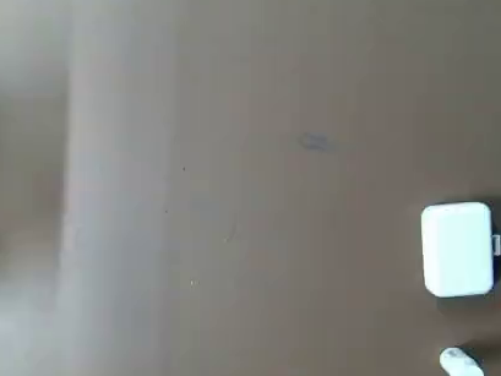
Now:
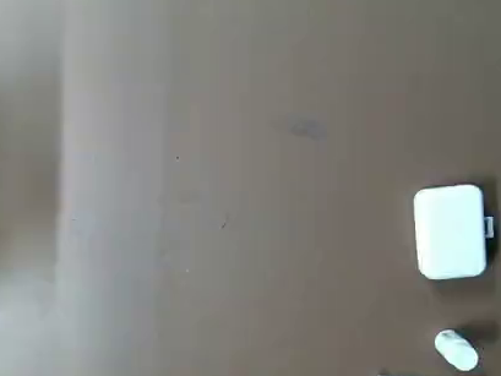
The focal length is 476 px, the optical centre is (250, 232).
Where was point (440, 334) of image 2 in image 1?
[445, 352]
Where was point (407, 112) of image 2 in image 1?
[416, 127]
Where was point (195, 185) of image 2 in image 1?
[201, 197]
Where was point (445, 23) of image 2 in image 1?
[456, 39]
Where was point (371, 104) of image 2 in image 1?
[380, 119]
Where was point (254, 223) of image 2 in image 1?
[259, 236]
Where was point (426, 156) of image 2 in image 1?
[435, 172]
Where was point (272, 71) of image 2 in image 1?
[281, 84]
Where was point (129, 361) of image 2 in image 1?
[130, 373]
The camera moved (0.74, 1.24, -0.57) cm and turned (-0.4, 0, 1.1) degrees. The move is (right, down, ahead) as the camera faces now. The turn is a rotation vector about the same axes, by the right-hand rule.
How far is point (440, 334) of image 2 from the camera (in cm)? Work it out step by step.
In image 1: (445, 352)
Lens distortion: small
Without the rotation = (445, 352) rotated by (0.4, 0, -1.1) degrees = (447, 345)
Shift in y = 345 - 334 = 11 px
Pixels from centre = 345 - 232 = 113 px
Depth = (focal length · move down - pixels from centre · move ahead) / shift = (476 · 1.24 - 113 · (-0.57)) / 11 = (590.24 - (-64.41)) / 11 = 654.65 / 11 = 59.5 cm
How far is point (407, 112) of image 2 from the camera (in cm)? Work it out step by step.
In image 1: (416, 127)
Lens distortion: small
Without the rotation = (416, 127) rotated by (0.4, 0, -1.1) degrees = (414, 120)
Shift in y = 120 - 112 = 8 px, too small to triangulate
Estimated depth ≈ 56.9 cm
